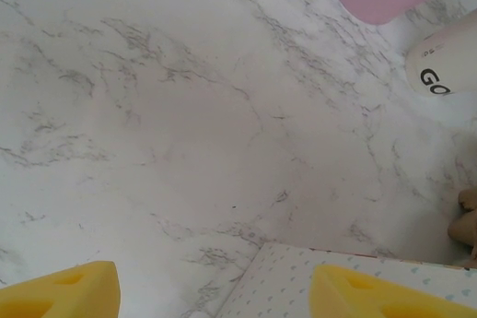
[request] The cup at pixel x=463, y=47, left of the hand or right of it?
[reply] Right.
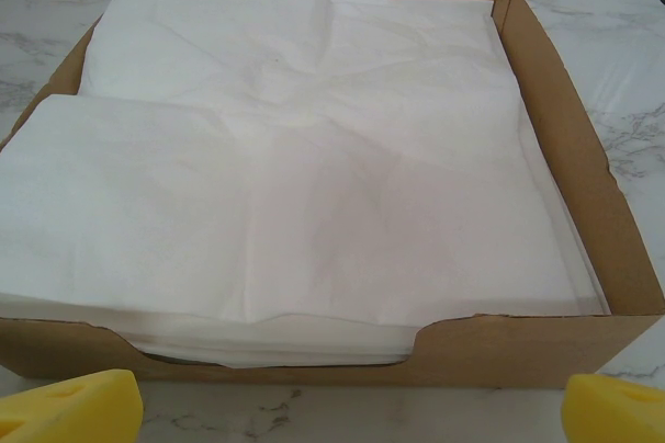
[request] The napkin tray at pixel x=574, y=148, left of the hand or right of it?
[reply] Right.
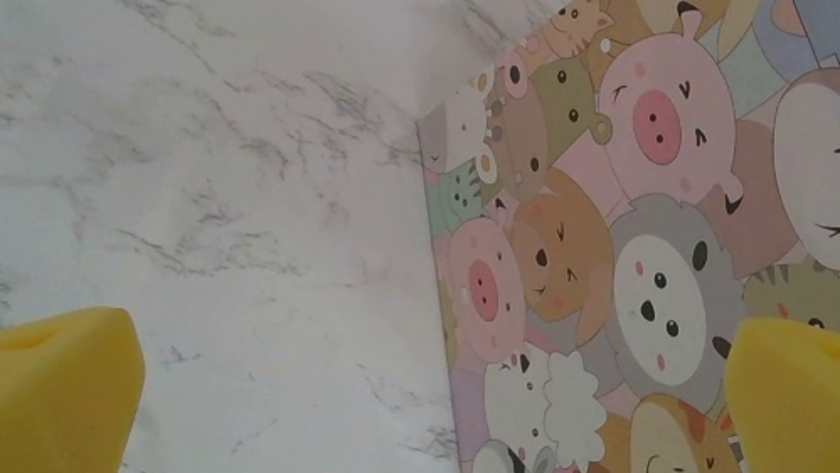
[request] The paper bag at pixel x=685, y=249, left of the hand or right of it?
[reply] Right.
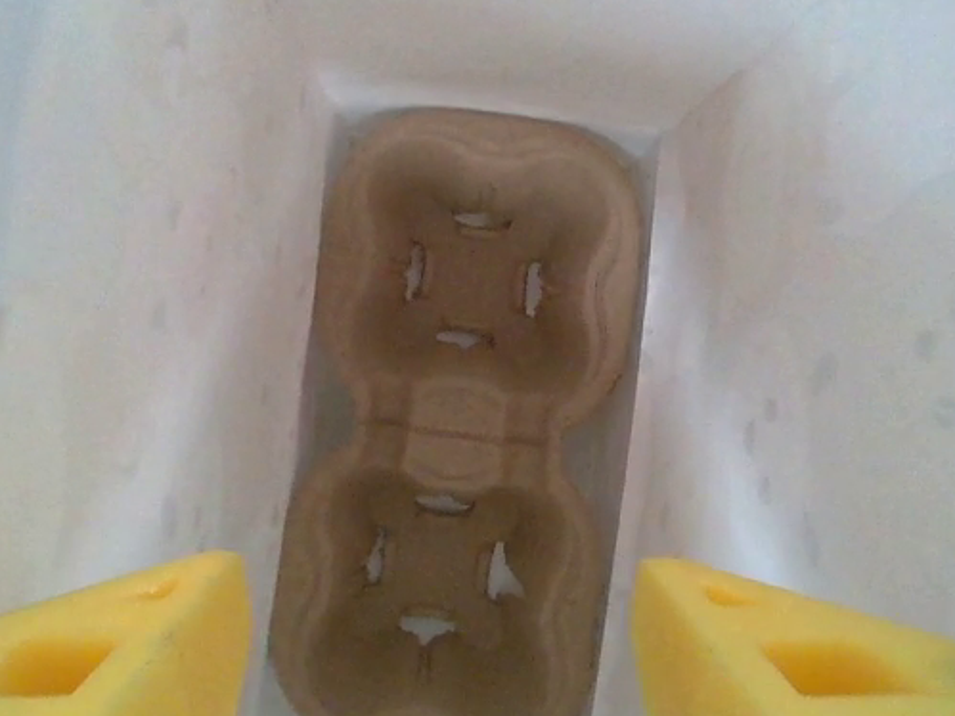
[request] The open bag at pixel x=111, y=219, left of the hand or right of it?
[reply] Left.
